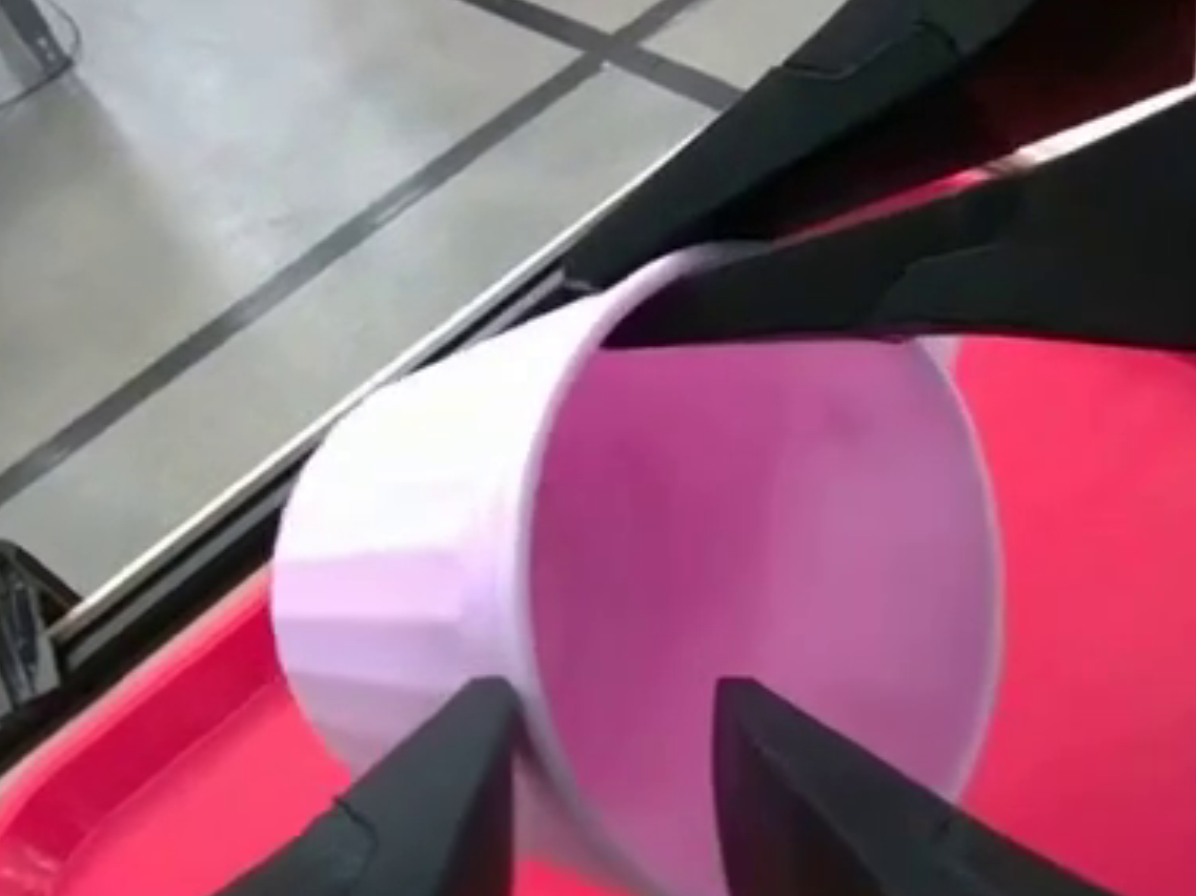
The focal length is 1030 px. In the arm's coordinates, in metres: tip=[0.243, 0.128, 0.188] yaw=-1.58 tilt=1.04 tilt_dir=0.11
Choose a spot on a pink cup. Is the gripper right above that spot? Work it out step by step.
Pink cup: at (601, 525)
Going straight down, the gripper lands at: (663, 859)
Offset right in the image ≈ -0.005 m
Offset up in the image ≈ 0.053 m
Image right, in the arm's axes = (cos(yaw), sin(yaw)) = (cos(-1.58), sin(-1.58)) = (-0.009, -1.000)
Image up, in the arm's axes = (-sin(yaw), cos(yaw)) = (1.000, -0.009)
Move = offset right × image right + offset up × image up = -0.005 × (-0.009, -1.000) + 0.053 × (1.000, -0.009) = (0.053, 0.005) m
Target = tip + move = (0.243, 0.128) + (0.053, 0.005) = (0.296, 0.133) m
Distance to move = √(0.053² + 0.005²) = 0.053 m
Lined up (within 0.02 m)? 0.053 ≥ 0.02, so no
